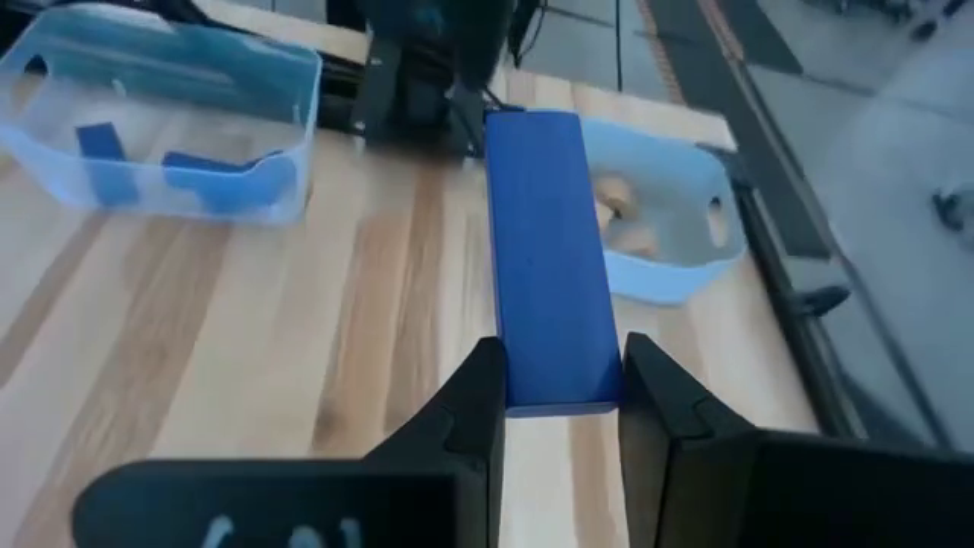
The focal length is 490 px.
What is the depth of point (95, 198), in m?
0.359
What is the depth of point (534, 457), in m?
0.338
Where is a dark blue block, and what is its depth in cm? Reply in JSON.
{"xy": [556, 321], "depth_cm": 10.6}
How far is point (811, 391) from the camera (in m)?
0.428
